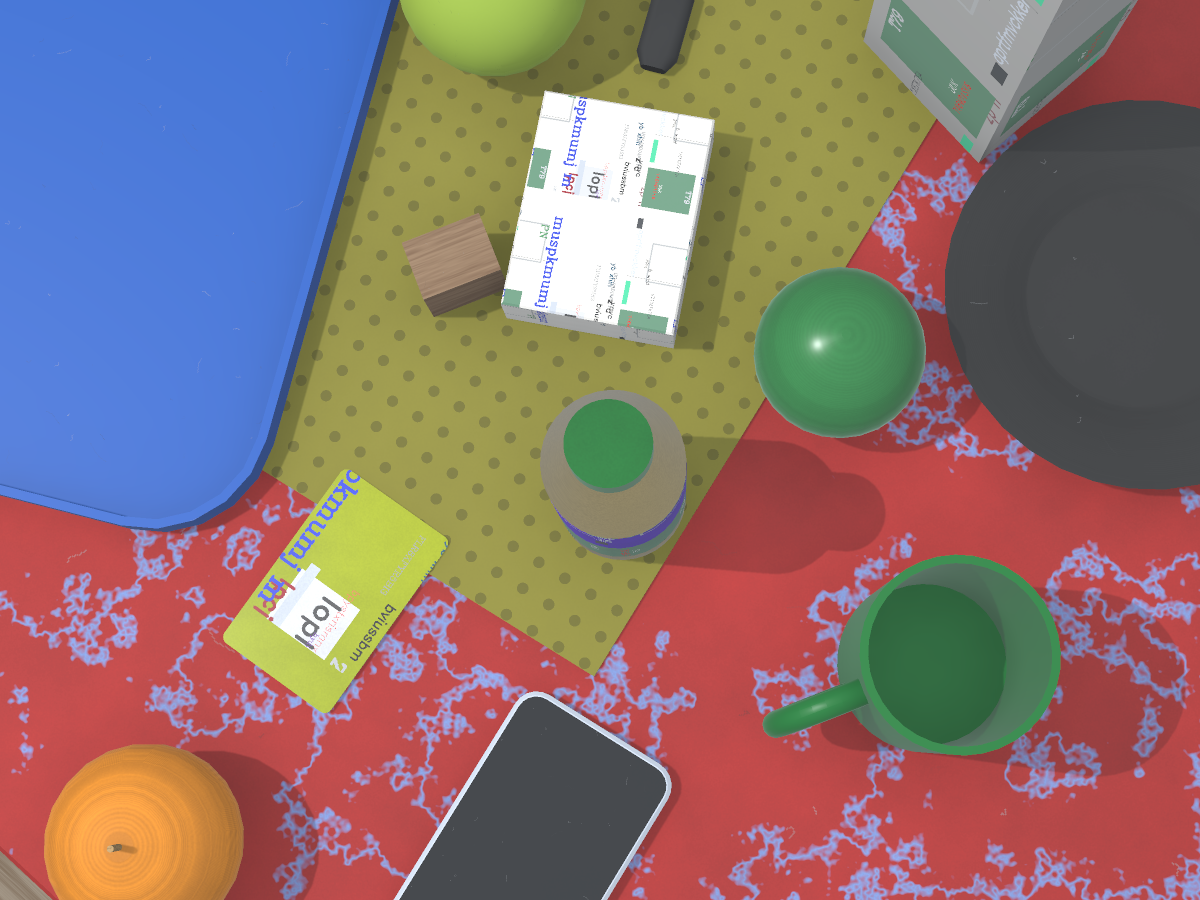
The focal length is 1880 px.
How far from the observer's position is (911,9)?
2.353 ft

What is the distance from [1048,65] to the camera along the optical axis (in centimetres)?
69.6

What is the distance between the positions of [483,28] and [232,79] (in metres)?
0.126

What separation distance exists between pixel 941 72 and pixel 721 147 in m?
0.098

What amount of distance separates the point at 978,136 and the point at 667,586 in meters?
0.220

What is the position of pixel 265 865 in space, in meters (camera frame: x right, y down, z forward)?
(-0.133, 0.166, 0.749)

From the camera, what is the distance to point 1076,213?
2.526 ft

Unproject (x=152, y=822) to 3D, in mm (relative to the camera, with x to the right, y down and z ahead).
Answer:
(-164, 136, 687)

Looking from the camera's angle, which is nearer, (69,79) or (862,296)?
(862,296)

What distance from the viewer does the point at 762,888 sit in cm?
73.9

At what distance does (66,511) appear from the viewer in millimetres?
760

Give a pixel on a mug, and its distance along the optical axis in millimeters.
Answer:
(941,661), 745 millimeters

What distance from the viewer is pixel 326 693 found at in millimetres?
756

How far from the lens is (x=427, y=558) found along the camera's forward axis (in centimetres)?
76.2

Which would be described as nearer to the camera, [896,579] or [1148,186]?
[896,579]

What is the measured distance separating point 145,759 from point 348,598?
105 millimetres

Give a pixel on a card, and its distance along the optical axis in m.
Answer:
[335, 590], 0.762 m

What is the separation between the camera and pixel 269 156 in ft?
2.586
